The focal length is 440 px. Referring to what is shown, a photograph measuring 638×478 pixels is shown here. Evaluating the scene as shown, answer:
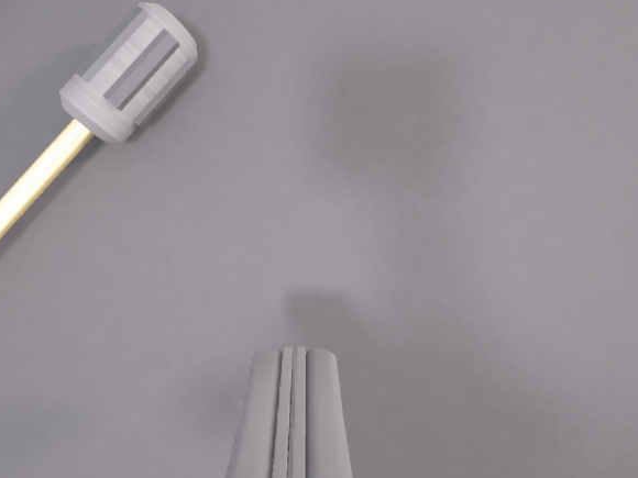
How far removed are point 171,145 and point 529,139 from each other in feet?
0.38

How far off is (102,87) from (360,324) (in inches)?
4.00

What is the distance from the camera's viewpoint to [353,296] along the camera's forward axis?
13.9cm

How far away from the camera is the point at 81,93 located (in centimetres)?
11.9

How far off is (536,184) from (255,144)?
91mm

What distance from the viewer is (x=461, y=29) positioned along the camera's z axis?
0.14 meters

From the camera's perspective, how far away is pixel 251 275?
0.456ft

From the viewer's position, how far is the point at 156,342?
13.7 centimetres

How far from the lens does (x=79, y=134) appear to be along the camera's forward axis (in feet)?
0.41

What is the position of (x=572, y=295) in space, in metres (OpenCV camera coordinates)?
(0.080, 0.018, 0.141)

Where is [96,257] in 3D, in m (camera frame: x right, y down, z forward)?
(-0.071, 0.006, 0.138)

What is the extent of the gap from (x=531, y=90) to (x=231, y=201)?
0.10 m

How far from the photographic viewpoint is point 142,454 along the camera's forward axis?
13.5 centimetres

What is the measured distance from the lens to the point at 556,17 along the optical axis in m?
0.15

